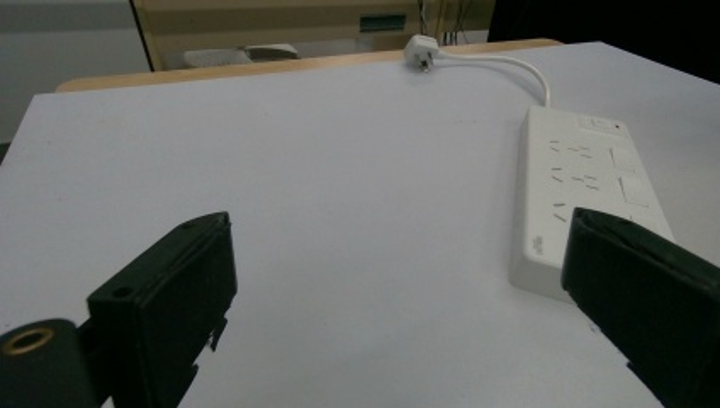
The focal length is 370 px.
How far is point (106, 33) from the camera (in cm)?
115.1
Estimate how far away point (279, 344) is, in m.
0.17
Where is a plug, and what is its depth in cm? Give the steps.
Pixel: (421, 48)
Edges: (407, 44), (432, 57)
Span in the image = sqrt((432 - 407)^2 + (57 - 44)^2) = 28 px
Real span ≈ 3.7 cm
Depth = focal length * real span / span in the image = 370 * 3.7 / 28 = 48.9 cm
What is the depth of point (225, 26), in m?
1.32
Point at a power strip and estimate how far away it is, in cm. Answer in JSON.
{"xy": [581, 170], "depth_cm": 26.6}
